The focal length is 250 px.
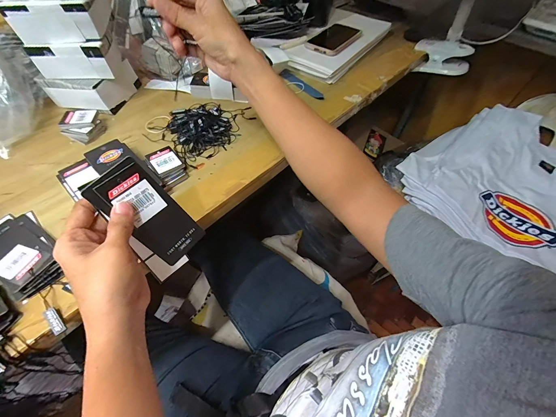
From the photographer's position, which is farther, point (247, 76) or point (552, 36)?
point (552, 36)

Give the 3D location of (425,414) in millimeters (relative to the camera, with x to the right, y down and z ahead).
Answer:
(100, 140, 172)

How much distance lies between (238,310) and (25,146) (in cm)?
43.7

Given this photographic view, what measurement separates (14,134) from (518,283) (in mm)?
642

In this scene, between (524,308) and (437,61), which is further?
(437,61)

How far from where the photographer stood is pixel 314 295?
47.5 centimetres

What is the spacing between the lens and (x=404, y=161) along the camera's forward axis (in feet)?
2.37

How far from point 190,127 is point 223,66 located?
158 millimetres

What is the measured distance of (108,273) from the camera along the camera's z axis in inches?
7.35

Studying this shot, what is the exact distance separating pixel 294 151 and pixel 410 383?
24.6cm

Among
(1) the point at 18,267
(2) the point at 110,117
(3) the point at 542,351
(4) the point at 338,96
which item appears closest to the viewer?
(3) the point at 542,351

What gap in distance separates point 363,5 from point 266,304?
0.92 meters

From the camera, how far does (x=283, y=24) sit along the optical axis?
22.49 inches

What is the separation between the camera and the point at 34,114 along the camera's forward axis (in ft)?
1.38

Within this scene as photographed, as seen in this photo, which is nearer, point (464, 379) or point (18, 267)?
point (464, 379)

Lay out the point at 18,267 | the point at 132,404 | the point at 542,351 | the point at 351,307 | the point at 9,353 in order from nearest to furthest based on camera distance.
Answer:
1. the point at 542,351
2. the point at 132,404
3. the point at 9,353
4. the point at 18,267
5. the point at 351,307

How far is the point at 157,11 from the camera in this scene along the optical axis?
0.26 metres

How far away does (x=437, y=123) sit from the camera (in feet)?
4.10

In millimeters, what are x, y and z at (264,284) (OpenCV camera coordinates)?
(-25, 139, 462)

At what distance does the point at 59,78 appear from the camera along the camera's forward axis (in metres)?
0.41

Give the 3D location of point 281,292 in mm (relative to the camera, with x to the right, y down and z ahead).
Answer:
(7, 152, 458)

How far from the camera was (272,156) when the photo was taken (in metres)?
0.40

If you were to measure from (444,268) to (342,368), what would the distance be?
0.523 ft
